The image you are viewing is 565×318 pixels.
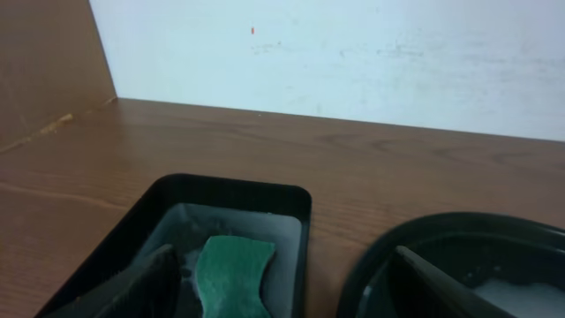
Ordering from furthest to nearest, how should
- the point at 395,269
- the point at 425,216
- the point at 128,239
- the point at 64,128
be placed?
the point at 64,128
the point at 425,216
the point at 128,239
the point at 395,269

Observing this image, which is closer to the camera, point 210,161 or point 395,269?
point 395,269

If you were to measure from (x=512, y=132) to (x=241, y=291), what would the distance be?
0.596 metres

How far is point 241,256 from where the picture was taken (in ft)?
0.875

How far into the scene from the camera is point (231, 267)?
25.7 centimetres

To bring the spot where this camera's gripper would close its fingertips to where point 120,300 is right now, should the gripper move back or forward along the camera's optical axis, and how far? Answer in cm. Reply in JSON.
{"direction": "back", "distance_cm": 3.1}

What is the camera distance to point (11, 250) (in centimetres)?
30.6

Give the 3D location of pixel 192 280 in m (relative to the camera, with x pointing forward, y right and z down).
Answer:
(0.276, -0.090, 0.117)

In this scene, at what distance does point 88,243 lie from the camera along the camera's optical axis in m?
0.316

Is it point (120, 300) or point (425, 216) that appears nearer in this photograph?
point (120, 300)

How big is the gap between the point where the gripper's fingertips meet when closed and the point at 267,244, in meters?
0.192

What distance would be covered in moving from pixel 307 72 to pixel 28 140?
0.525 m

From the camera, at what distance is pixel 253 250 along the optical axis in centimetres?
27.3

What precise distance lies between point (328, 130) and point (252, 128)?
5.98 inches

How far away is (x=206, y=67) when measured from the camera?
0.597 meters

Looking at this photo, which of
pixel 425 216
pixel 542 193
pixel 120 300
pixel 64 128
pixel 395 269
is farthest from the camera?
pixel 64 128

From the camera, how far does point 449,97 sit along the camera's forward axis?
53.9 centimetres

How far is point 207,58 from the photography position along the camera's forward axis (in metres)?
0.586

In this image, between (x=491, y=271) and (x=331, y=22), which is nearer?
(x=491, y=271)

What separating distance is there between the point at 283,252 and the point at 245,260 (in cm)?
5.7

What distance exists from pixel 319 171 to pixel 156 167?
0.832ft

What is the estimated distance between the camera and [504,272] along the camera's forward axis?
28.9 cm

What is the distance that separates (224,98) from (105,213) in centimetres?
35.2

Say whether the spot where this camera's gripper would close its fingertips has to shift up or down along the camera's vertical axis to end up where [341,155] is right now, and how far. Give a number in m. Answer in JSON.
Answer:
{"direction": "up", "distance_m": 0.040}

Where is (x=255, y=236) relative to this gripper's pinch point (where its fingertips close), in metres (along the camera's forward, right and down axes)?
(0.233, -0.033, 0.054)

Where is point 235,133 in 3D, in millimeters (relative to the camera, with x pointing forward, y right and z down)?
(550, -96, -49)

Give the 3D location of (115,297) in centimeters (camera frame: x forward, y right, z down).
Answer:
(6.2, -3.7, 3.0)
